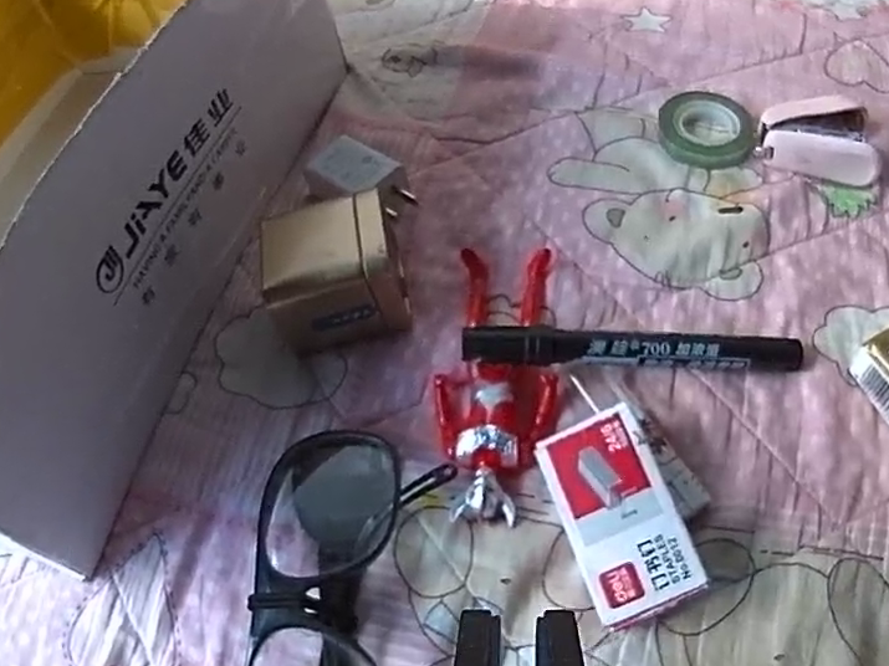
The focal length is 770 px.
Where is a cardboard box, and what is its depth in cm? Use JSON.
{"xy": [332, 281], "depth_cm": 28.4}
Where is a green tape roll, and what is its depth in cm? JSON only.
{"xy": [705, 129], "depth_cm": 35.3}
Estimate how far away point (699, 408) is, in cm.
29.0
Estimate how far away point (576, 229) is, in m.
0.33
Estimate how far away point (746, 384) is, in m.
0.29
